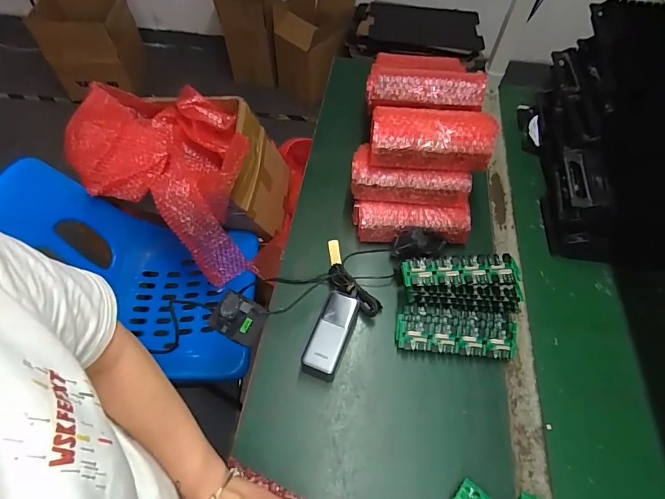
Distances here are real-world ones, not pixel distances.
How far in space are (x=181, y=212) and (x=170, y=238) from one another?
0.885 ft

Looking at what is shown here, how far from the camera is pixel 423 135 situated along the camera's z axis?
64.1 cm

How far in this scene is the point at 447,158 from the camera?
64.7 cm

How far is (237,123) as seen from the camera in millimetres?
963

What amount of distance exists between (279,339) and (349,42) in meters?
1.82

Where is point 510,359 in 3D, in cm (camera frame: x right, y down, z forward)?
(28.5, 17.6, 61.2)

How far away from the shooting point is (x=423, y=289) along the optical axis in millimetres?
624

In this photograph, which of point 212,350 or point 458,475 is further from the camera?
point 212,350

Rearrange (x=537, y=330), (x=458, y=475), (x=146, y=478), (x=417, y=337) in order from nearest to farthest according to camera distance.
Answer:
1. (x=146, y=478)
2. (x=458, y=475)
3. (x=417, y=337)
4. (x=537, y=330)

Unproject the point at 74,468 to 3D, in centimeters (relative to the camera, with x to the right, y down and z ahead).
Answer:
(-16.1, 13.6, 23.8)

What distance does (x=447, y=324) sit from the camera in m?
0.61

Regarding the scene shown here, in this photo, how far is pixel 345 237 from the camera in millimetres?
809

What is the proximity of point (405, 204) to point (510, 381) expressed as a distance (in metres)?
0.34

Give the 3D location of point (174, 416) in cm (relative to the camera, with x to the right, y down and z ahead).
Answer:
(-18.2, 19.2, 44.1)

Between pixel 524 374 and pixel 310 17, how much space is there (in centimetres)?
213.4

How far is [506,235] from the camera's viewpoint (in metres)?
0.76

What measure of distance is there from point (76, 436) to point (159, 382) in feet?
0.65

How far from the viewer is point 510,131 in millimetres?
962

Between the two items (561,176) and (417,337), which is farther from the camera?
(561,176)

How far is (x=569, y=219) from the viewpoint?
0.69 meters

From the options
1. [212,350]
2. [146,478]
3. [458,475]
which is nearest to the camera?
[146,478]

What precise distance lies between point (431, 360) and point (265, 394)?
10.65 inches

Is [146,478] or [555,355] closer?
[146,478]
